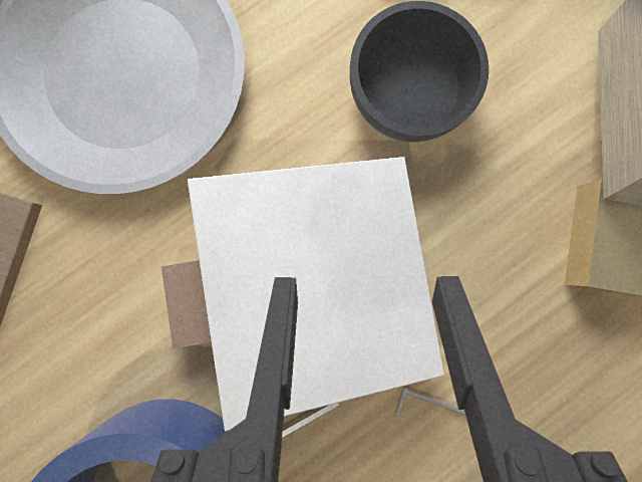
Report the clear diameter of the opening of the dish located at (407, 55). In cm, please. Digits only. 6
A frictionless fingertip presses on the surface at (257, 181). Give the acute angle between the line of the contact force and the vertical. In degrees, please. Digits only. 14
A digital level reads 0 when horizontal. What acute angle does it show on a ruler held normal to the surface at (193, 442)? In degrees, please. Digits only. 0
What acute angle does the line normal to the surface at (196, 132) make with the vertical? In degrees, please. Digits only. 23
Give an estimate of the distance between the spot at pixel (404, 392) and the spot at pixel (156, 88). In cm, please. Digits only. 21
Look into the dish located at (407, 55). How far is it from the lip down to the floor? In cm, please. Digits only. 2
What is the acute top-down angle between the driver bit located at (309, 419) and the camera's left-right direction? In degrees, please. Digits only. 29
